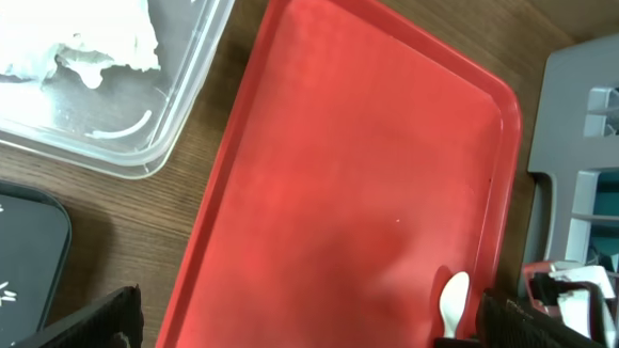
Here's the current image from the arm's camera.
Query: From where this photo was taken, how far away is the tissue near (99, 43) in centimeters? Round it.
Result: About 21 centimetres.
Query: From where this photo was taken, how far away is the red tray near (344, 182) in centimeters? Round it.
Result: About 30 centimetres.
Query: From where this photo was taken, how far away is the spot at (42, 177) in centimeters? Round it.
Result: About 22 centimetres.
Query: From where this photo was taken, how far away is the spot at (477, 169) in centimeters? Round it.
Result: About 37 centimetres.
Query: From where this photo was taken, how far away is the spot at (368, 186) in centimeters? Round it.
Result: About 31 centimetres.
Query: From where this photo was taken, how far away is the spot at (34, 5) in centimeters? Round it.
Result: About 20 centimetres.
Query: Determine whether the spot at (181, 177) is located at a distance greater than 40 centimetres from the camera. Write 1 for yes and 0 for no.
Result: 0
